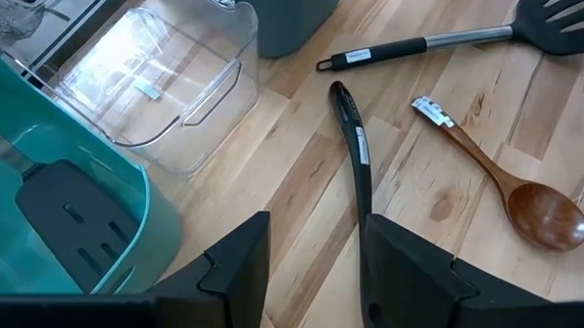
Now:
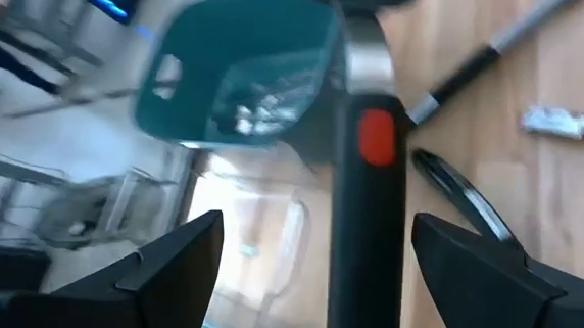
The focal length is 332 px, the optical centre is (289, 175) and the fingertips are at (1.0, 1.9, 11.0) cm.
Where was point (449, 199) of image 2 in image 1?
[342, 127]
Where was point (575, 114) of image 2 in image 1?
[444, 114]
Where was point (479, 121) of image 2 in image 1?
[389, 87]
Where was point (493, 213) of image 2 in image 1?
[366, 148]
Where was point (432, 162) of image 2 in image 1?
[344, 96]
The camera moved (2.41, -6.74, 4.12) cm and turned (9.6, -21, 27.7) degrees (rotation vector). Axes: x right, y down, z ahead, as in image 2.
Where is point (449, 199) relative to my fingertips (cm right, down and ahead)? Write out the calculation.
Match in image 1: (342, 127)
Lens distortion: small
With the camera's turn undone = (342, 127) rotated by (-9.6, 21, -27.7) degrees = (454, 127)
Shift in y = 127 - 199 = -72 px
Pixels from centre = 127 - 175 = -48 px
Depth = (focal length * move down - pixels from centre * move ahead) / shift = (332 * (-6.74) - (-48) * 4.12) / (-72) = (-2237.68 - (-197.76)) / (-72) = -2039.92 / (-72) = 28.3 cm
Right of the camera: about 13.8 cm
Down from the camera: about 2.1 cm
From the fingertips = (right, down, depth) - fingertips = (13.8, 2.1, 28.3) - (1.0, 1.9, 11.0) = (12.8, 0.2, 17.3) cm
Between the fingers? no
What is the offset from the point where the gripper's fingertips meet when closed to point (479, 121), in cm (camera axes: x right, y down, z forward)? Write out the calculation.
Match in image 1: (389, 87)
Lens distortion: small
With the camera's turn undone = (389, 87) rotated by (-9.6, 21, -27.7) degrees = (481, 62)
Shift in y = 62 - 121 = -59 px
Pixels from centre = 62 - 175 = -113 px
Depth = (focal length * move down - pixels from centre * move ahead) / shift = (332 * (-6.74) - (-113) * 4.12) / (-59) = (-2237.68 - (-465.56)) / (-59) = -1772.12 / (-59) = 30.0 cm
Right of the camera: about 17.4 cm
Down from the camera: about -5.0 cm
From the fingertips = (right, down, depth) - fingertips = (17.4, -5.0, 30.0) - (1.0, 1.9, 11.0) = (16.4, -6.9, 19.0) cm
Between the fingers? no
